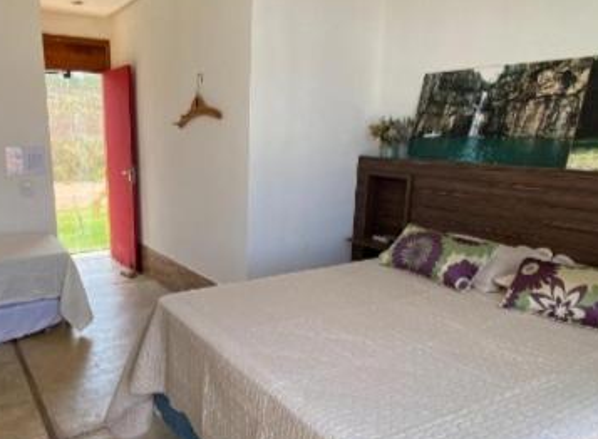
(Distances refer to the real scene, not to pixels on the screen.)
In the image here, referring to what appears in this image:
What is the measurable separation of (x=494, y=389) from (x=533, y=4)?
2238mm

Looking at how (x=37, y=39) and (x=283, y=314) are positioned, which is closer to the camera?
(x=283, y=314)

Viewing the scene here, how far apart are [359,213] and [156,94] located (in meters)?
2.09

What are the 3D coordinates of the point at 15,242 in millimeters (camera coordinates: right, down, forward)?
(-2167, 173, 3642)

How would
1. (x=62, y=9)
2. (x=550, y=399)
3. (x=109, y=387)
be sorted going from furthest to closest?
1. (x=62, y=9)
2. (x=109, y=387)
3. (x=550, y=399)

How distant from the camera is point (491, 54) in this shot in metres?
3.20

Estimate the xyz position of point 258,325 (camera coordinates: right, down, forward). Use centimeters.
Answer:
(-18, 43, 205)

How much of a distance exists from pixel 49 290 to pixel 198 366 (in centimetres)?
191

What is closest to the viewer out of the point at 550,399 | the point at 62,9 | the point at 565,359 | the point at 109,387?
the point at 550,399

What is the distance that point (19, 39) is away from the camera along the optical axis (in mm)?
3870

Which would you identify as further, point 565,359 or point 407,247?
point 407,247

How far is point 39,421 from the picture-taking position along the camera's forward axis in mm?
2406

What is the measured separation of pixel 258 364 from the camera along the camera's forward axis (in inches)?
68.6

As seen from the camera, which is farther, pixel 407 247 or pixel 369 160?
pixel 369 160

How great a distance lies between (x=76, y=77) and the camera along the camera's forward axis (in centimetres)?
571

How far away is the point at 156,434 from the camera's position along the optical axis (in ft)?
7.82

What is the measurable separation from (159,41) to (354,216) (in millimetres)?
2193

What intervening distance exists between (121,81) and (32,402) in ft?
10.8

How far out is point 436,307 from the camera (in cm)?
243

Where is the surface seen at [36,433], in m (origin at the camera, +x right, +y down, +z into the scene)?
(-1.29, 1.04, 2.32)

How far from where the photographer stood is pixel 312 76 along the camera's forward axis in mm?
3501

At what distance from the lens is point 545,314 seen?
2.37 metres

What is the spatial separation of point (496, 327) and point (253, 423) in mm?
1135
